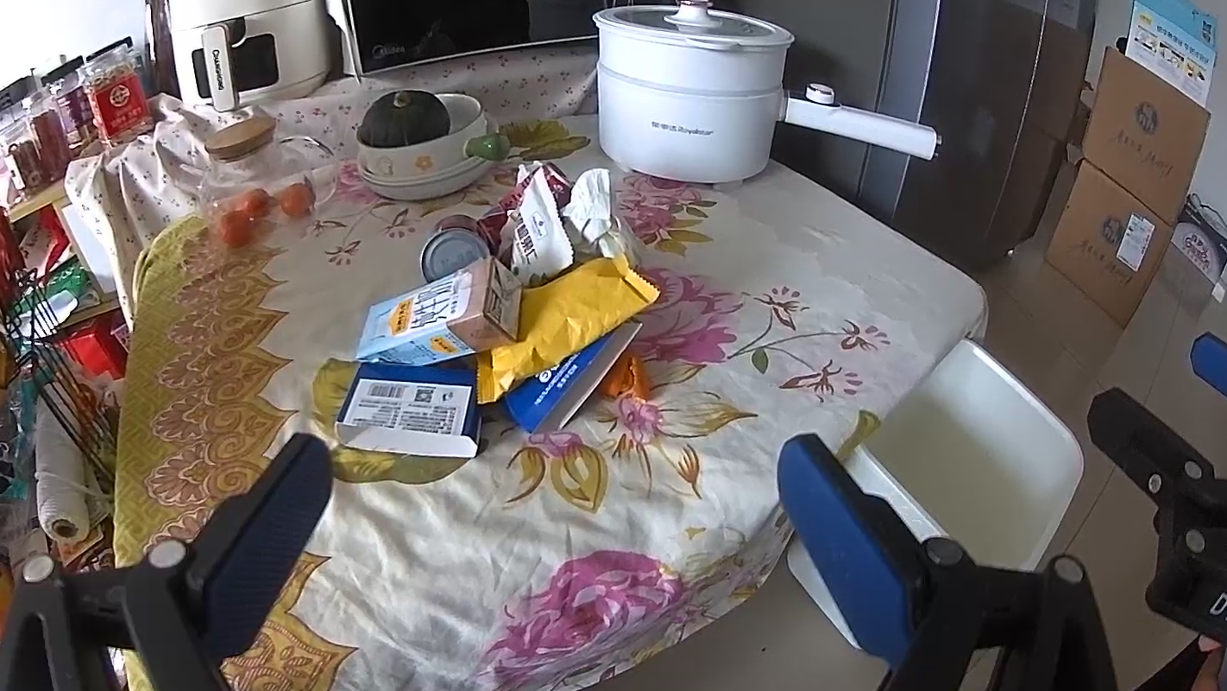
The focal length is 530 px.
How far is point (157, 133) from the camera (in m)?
0.569
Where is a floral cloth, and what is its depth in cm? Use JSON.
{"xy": [454, 593], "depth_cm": 24.7}
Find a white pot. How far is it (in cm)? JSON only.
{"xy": [694, 98], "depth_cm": 50.5}
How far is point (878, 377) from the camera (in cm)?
34.2
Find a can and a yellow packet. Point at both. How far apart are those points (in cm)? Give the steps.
Can: at (454, 247), depth ≈ 37.7 cm
Yellow packet: at (602, 294), depth ≈ 33.0 cm
Offset across the image ≈ 10.7 cm
Depth offset = 37.7 - 33.0 = 4.7 cm
Distance = sqrt(offset across the image^2 + depth offset^2) = sqrt(10.7^2 + 4.7^2) = 11.7 cm
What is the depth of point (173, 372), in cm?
37.2
